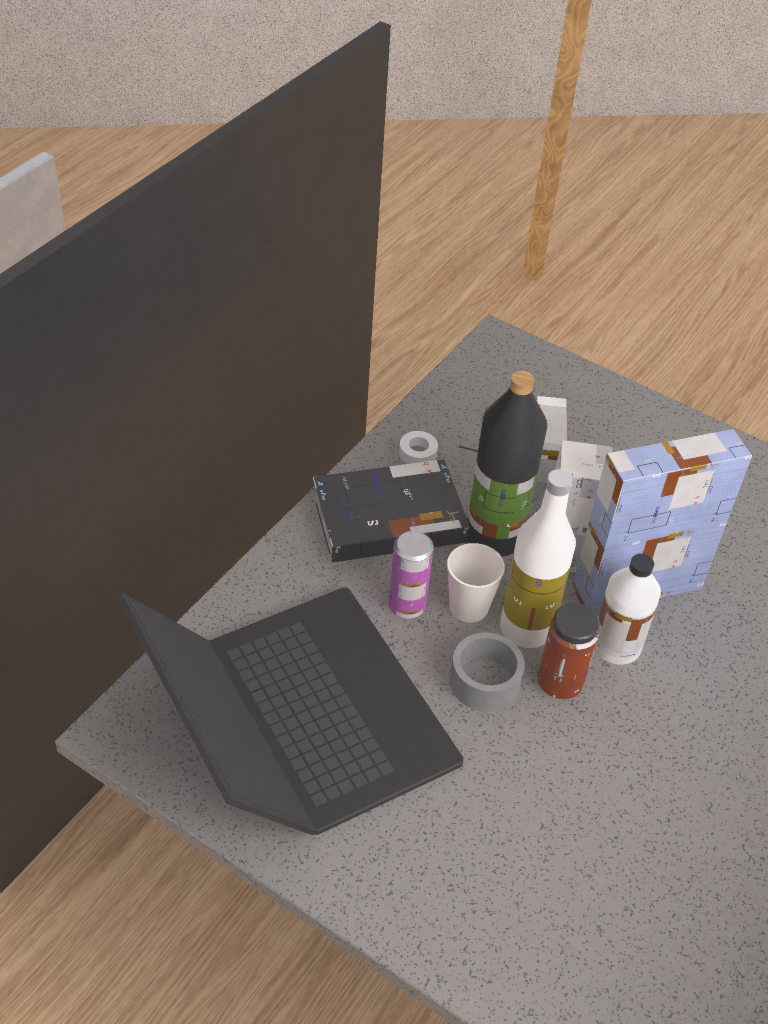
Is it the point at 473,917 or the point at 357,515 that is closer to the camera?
the point at 473,917

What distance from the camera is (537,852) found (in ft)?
5.175

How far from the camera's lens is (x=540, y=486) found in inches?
78.47

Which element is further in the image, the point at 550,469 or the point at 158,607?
the point at 158,607

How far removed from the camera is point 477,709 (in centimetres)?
170.9

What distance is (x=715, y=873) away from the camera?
1.571 metres

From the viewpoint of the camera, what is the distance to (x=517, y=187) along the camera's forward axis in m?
3.798

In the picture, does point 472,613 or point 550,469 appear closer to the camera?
point 472,613

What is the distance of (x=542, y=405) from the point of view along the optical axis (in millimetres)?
1989

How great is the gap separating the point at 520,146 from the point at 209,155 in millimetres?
2352

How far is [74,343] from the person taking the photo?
171.5 cm

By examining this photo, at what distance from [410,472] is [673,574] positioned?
16.43 inches

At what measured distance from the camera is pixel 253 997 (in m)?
2.156

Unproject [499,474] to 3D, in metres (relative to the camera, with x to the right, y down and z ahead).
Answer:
(0.158, -0.051, 1.767)

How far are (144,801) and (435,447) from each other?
724 millimetres

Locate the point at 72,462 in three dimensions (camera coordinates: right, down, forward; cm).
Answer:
(-44.4, -7.0, 183.7)

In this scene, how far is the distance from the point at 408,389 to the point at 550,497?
5.309ft
